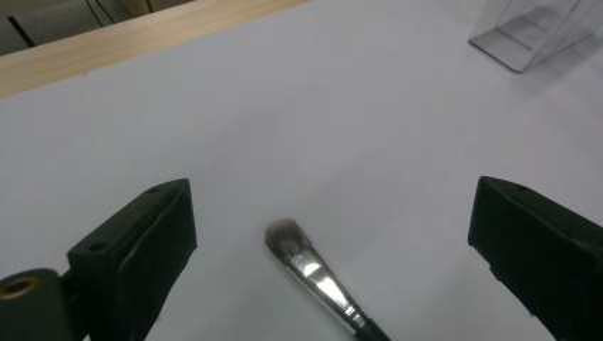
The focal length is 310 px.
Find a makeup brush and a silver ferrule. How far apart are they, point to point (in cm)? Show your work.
Makeup brush: pixel (287, 242), depth ≈ 16.8 cm
Silver ferrule: pixel (306, 266), depth ≈ 16.6 cm
Offset across the image ≈ 1.6 cm
Depth offset = 16.8 - 16.6 = 0.2 cm
Straight-line distance = √(offset across the image² + depth offset²) = √(1.6² + 0.2²) = 1.6 cm
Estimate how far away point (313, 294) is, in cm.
16.0
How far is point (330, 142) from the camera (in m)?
0.215
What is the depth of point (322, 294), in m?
0.158
